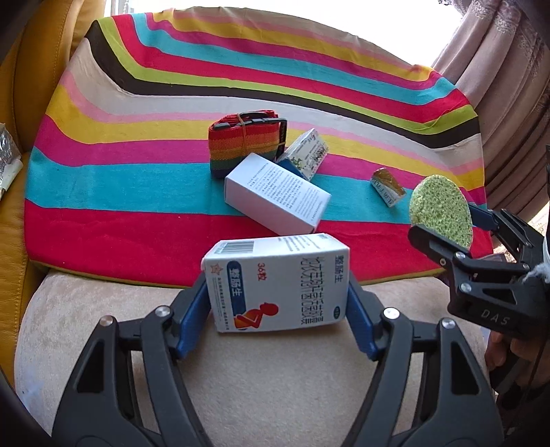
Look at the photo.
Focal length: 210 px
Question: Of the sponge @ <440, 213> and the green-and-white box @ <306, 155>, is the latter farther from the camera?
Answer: Yes

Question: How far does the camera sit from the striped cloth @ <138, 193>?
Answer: 7.0 inches

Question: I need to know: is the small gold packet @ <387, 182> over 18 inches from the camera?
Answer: No

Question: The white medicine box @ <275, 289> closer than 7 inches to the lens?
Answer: Yes

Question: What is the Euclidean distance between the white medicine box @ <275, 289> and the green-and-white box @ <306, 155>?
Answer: 6.2 inches

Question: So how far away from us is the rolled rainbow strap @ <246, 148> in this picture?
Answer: 7.6 inches

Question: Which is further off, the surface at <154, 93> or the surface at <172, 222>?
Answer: The surface at <154, 93>

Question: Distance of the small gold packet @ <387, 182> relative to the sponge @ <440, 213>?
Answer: 4.3 inches

